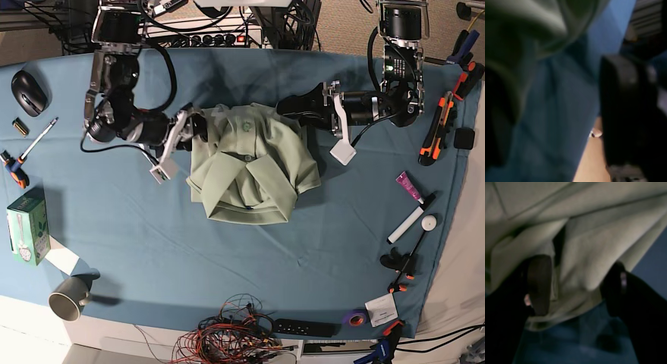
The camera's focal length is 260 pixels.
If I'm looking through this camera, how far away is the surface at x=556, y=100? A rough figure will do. about 18 centimetres
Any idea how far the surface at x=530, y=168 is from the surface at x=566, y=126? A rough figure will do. about 5 centimetres
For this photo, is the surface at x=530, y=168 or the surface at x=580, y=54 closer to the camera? the surface at x=530, y=168
